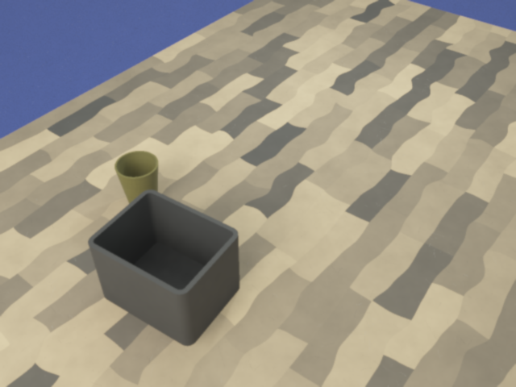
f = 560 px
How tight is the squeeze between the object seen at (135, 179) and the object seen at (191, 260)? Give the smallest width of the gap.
Roughly 69 millimetres
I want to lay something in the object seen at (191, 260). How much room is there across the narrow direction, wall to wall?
Roughly 114 millimetres
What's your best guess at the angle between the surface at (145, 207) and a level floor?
Roughly 90 deg
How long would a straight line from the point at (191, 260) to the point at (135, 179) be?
Roughly 155 millimetres
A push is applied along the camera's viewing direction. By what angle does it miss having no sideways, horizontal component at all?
Roughly 47 deg
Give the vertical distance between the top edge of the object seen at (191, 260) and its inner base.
Roughly 105 millimetres
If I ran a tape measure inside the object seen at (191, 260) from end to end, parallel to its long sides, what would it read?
Roughly 149 millimetres
